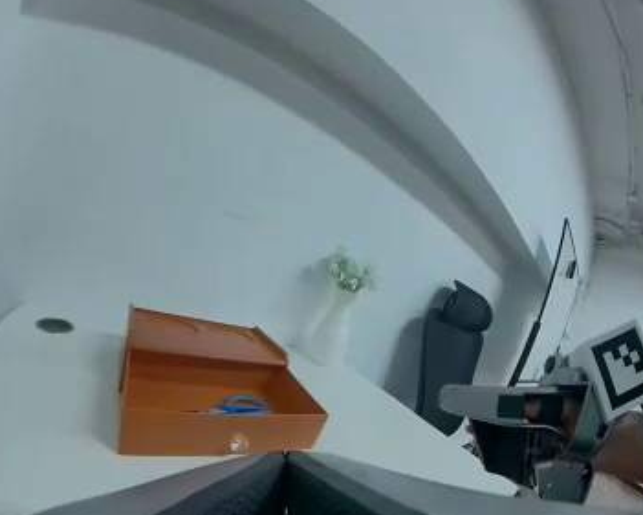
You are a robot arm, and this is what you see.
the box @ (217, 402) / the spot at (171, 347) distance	11.4 cm
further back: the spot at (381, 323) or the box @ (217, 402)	The spot at (381, 323)
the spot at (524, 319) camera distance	212.7 cm
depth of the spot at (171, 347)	35.3 cm
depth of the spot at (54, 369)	27.2 cm
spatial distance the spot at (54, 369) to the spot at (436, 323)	123.1 cm
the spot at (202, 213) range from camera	62.5 cm
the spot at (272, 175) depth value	71.9 cm
